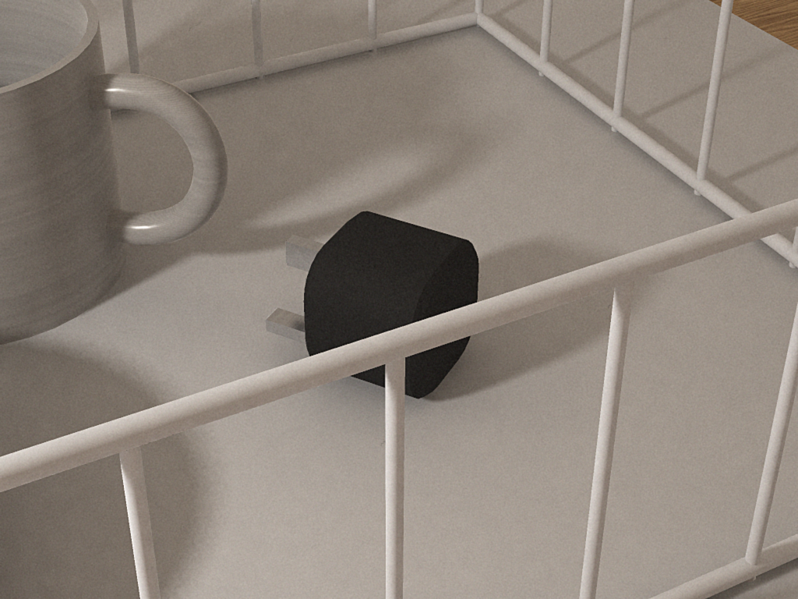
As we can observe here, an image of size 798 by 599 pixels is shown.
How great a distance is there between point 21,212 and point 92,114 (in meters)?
0.03

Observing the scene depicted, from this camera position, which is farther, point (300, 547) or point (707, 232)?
point (300, 547)

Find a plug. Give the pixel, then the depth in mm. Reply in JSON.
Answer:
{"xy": [380, 291], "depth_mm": 379}

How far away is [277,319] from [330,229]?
6.6 centimetres

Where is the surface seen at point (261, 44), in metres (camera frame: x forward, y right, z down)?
(0.541, -0.051, -0.094)

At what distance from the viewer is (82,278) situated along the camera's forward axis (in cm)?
42.5

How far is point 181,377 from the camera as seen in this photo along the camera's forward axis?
0.41 metres

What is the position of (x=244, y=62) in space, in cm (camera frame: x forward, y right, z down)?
(56.0, -5.9, -9.1)

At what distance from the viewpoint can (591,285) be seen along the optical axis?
0.26 meters

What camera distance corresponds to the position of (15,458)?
0.22 meters

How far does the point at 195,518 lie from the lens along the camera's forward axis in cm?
36.2

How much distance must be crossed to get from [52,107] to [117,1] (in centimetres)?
22.5

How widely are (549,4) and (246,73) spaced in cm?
11.4

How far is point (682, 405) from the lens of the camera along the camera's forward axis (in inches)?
15.67

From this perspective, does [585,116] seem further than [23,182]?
Yes

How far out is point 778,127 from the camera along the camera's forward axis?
521 millimetres

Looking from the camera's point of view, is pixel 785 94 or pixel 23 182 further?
pixel 785 94

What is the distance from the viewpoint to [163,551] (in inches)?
13.91
